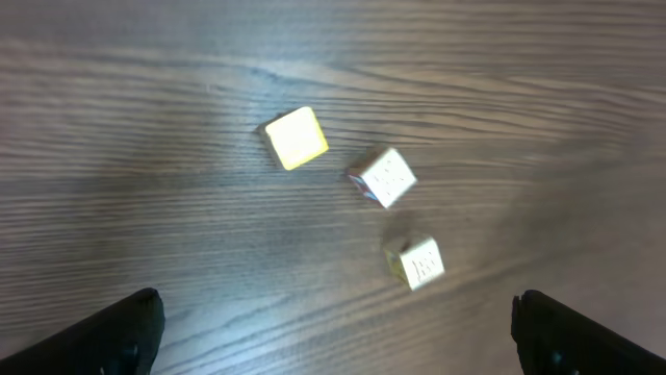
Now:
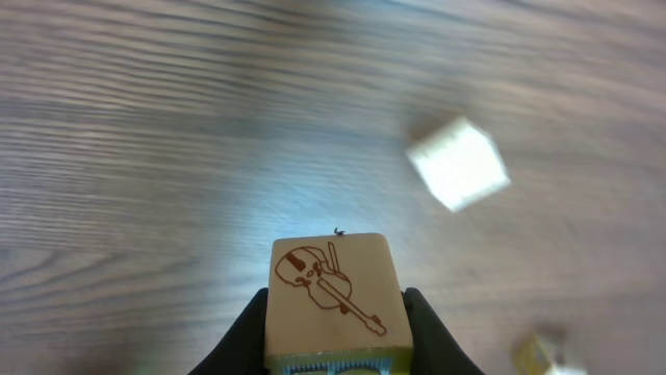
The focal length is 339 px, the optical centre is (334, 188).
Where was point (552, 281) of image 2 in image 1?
[474, 271]
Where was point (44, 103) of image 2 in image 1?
[56, 179]
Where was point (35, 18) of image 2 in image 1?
[64, 111]
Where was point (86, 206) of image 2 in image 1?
[82, 274]
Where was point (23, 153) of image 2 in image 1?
[23, 229]
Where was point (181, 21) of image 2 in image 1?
[184, 105]
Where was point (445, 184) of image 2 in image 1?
[388, 194]
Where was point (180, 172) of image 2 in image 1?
[178, 225]
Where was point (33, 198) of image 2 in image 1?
[24, 275]
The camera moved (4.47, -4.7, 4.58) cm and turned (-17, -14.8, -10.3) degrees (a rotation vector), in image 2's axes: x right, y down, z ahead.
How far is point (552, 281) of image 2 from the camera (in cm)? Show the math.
Match in image 1: (474, 271)
Lens distortion: small
Corrected for the turn = (474, 271) rotated by (17, 14.8, 10.3) degrees = (572, 208)
Disparity in y = 208 - 281 = -73 px
Pixels from centre = 208 - 188 = 20 px
Depth = (focal length · move down - pixels from centre · move ahead) / disparity = (339 · (-4.7) - 20 · 4.58) / (-73) = (-1593.3 - 91.6) / (-73) = -1684.9 / (-73) = 23.1 cm
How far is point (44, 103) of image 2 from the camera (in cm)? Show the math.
Match in image 1: (56, 179)
Lens distortion: small
Corrected for the turn = (56, 179) rotated by (17, 14.8, 10.3) degrees = (180, 45)
Disparity in x = 180 - 44 = 136 px
Pixels from centre = 180 - 334 = -154 px
Depth = (focal length · move right - pixels from centre · move ahead) / disparity = (339 · 4.47 - (-154) · 4.58) / 136 = (1515.33 - (-705.32)) / 136 = 2220.65 / 136 = 16.3 cm
